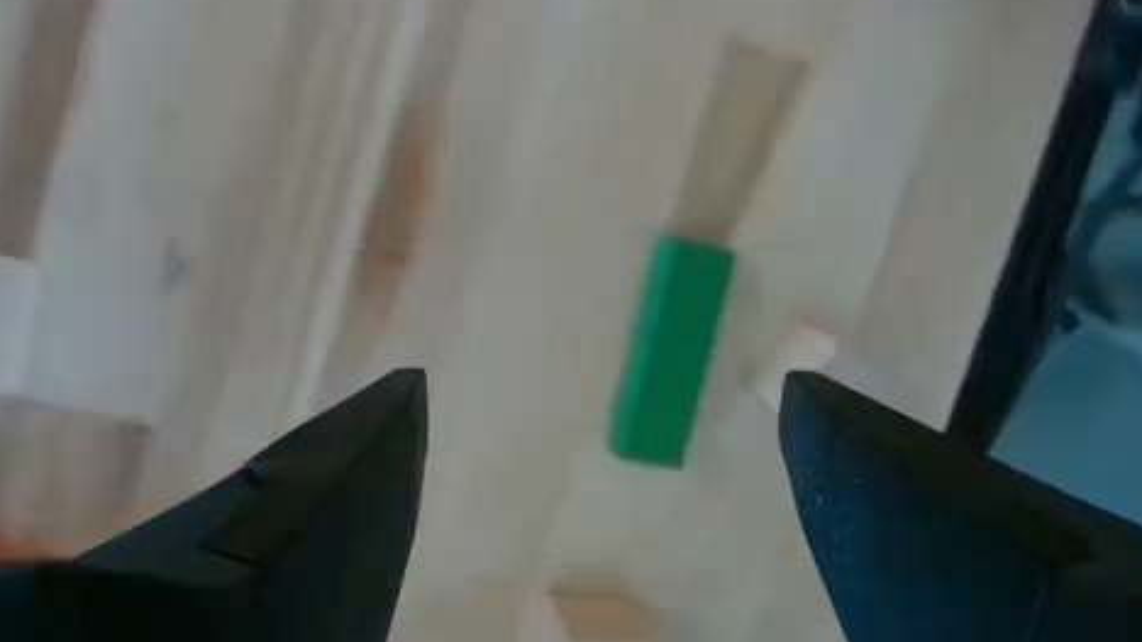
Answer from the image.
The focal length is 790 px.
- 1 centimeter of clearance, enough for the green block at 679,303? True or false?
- False.
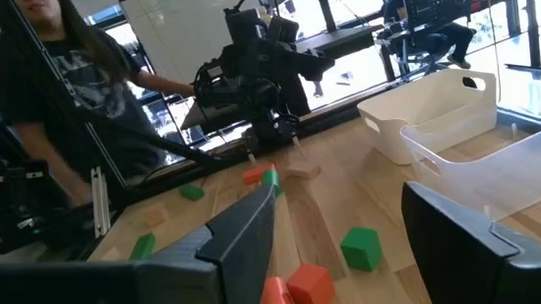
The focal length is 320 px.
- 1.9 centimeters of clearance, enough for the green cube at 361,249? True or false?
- False.
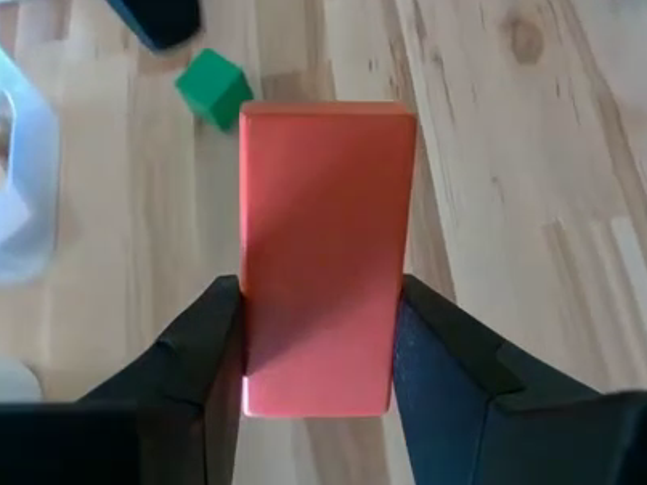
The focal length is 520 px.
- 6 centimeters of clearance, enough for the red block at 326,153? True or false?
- True.
